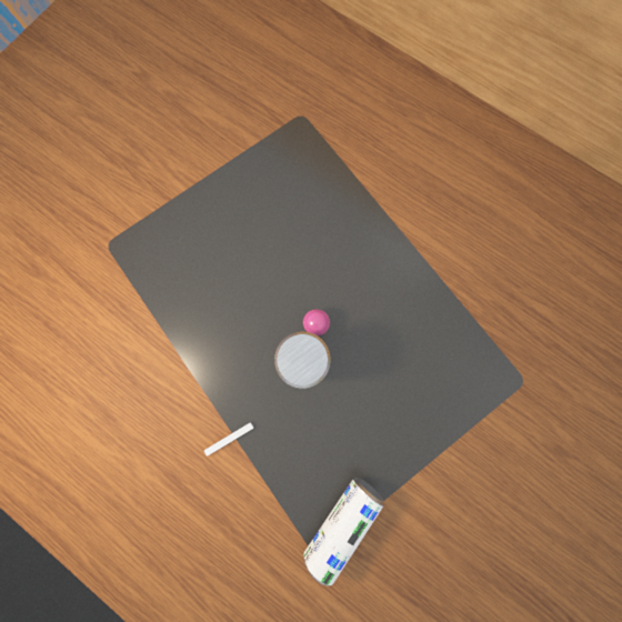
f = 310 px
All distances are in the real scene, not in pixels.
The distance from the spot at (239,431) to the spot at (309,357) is 19.2 cm.
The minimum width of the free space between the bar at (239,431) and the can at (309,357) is 9.5 cm.
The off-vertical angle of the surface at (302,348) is 90°.
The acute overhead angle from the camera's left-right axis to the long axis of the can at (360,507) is 54°.
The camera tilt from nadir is 9°.
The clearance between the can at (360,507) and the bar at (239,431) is 16.8 cm.
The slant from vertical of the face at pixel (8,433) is 90°.
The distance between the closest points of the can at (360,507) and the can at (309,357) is 15.6 cm.
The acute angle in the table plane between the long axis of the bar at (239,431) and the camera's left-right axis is 30°.
